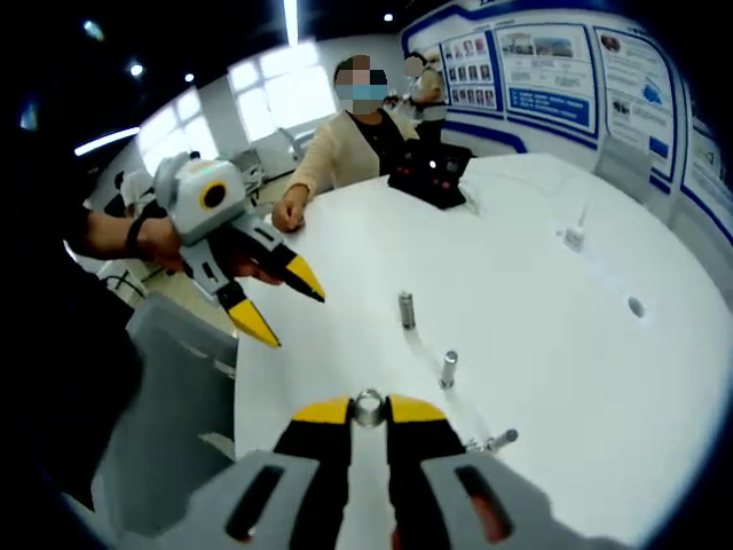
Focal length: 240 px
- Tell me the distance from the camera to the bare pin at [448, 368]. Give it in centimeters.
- about 19.1 cm
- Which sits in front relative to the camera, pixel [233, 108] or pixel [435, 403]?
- pixel [435, 403]
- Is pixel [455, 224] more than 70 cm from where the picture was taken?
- no
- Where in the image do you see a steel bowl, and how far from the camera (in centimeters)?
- I can't see the steel bowl here.
